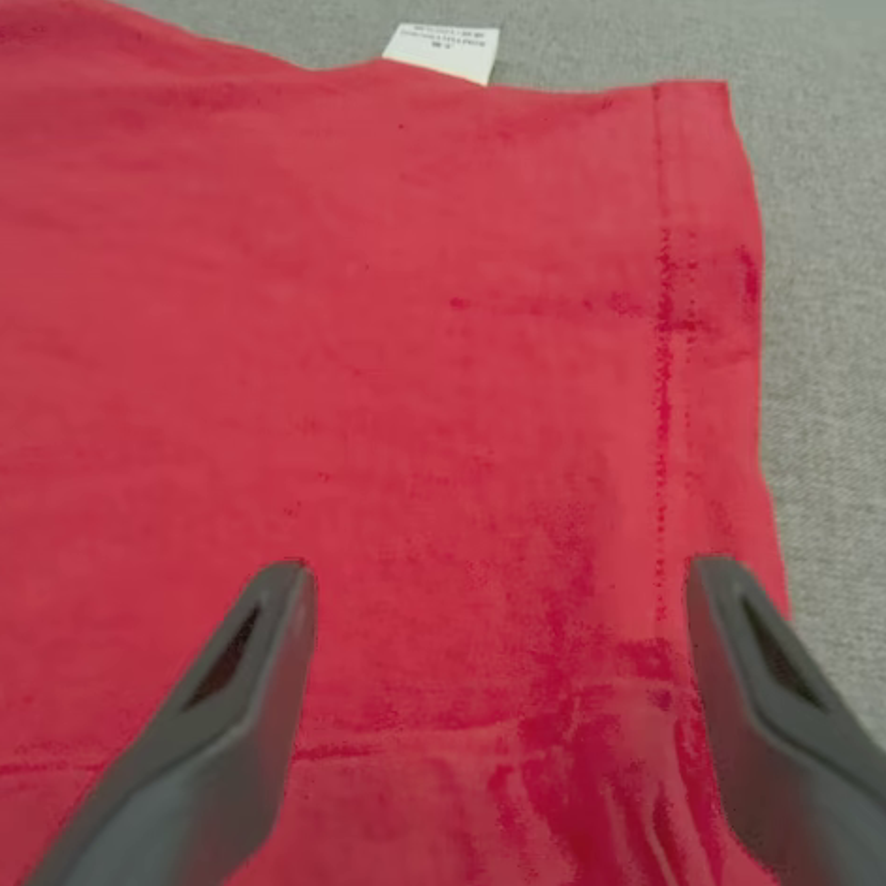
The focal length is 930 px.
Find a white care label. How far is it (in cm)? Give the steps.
Location: (443, 47)
Opposite edges: (386, 49), (493, 56)
Apparent span = sqrt((493 - 386)**2 + (56 - 49)**2) = 107 px
True span ~ 2.7 cm
Distance = focal length * true span / apparent span = 930 * 2.7 / 107 = 23.5 cm
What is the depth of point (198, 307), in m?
0.17
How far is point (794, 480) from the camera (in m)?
0.16
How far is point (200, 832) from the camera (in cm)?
7.5
